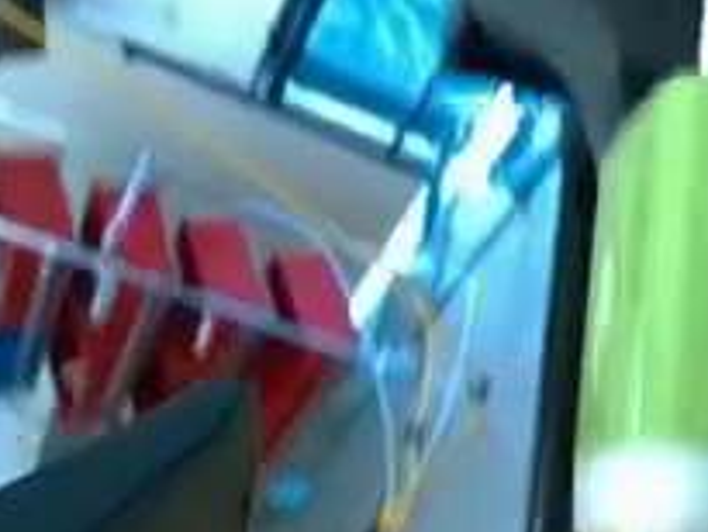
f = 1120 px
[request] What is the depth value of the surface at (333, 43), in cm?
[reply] About 361.3 cm.
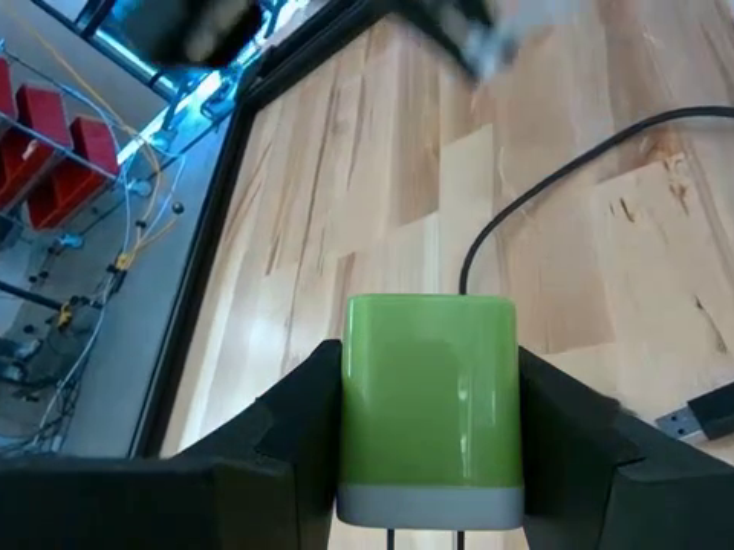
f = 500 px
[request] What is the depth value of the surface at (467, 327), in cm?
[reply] About 8.5 cm.
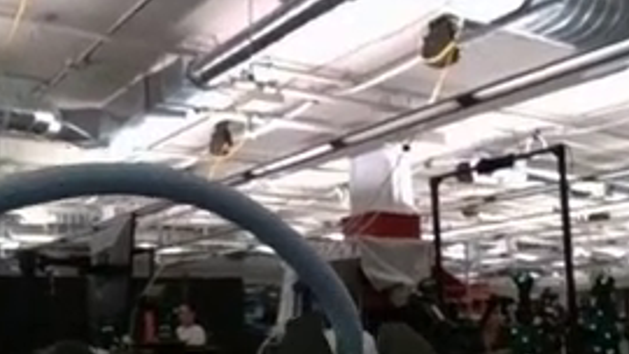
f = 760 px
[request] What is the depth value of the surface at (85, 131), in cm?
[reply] About 491.0 cm.
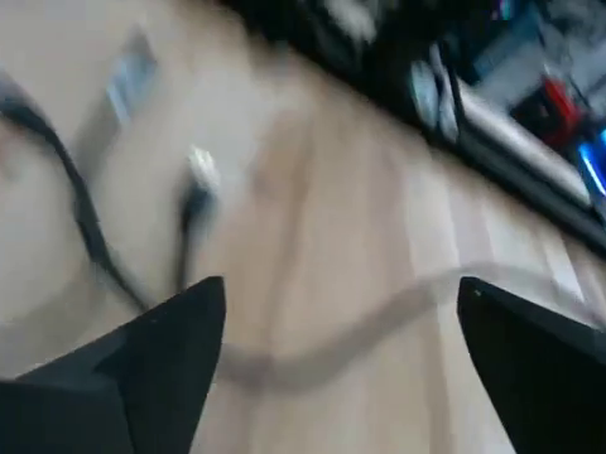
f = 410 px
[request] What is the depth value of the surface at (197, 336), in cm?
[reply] About 8.5 cm.
